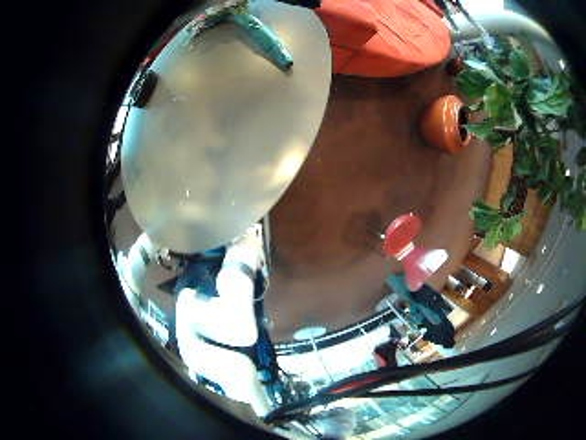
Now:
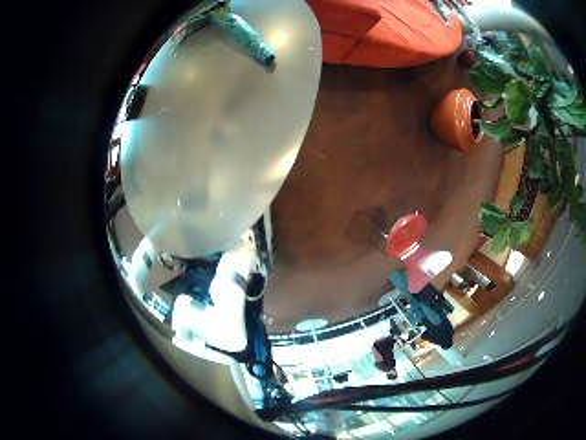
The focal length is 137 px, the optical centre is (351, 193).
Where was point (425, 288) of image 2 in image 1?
[423, 288]
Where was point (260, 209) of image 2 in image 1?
[269, 204]
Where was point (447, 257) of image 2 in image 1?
[444, 255]
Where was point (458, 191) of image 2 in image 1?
[450, 193]
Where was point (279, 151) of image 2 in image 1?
[290, 148]
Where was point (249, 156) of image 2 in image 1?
[264, 151]
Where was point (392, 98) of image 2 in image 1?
[384, 106]
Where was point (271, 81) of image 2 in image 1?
[288, 83]
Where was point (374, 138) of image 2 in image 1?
[368, 144]
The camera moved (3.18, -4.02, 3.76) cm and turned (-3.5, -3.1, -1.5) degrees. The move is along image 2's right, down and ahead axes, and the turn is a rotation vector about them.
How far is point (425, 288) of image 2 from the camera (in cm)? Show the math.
Match in image 1: (423, 288)
Lens distortion: too large to triangulate
Estimated depth ≈ 169.4 cm
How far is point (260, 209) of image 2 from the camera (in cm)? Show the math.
Match in image 1: (269, 204)
Lens distortion: too large to triangulate
Estimated depth ≈ 28.7 cm
